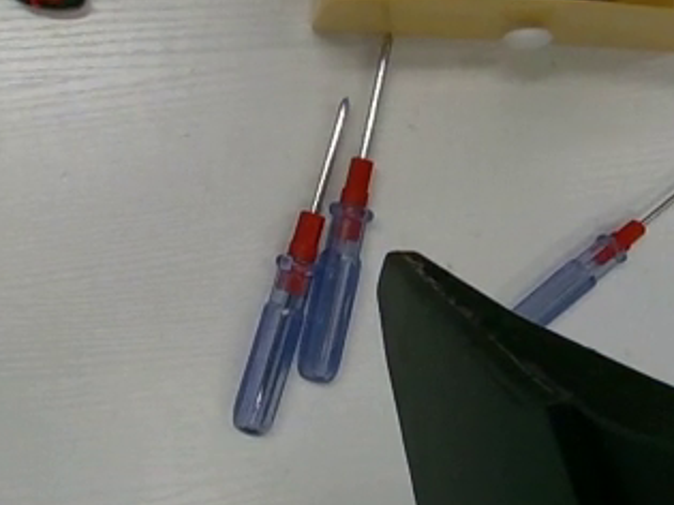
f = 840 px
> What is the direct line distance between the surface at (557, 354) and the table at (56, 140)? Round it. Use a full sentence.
Measured in 3D, the distance from the surface at (557, 354) to the table at (56, 140) is 0.32 metres.
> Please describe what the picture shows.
The picture shows three screwdrivers with translucent blue handles and red collars on a pale surface, with a dark gripper finger in the foreground and part of a yellow object at the top.
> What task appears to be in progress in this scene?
The gripper appears to be positioned to pick up or sort tools lying on the surface.
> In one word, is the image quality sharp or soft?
Soft
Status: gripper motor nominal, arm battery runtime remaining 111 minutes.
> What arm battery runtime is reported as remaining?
The reported remaining arm battery runtime is 111 minutes.
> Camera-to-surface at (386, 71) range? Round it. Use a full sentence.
The estimated depth of the surface at (386, 71) from the camera is 0.40 metres.
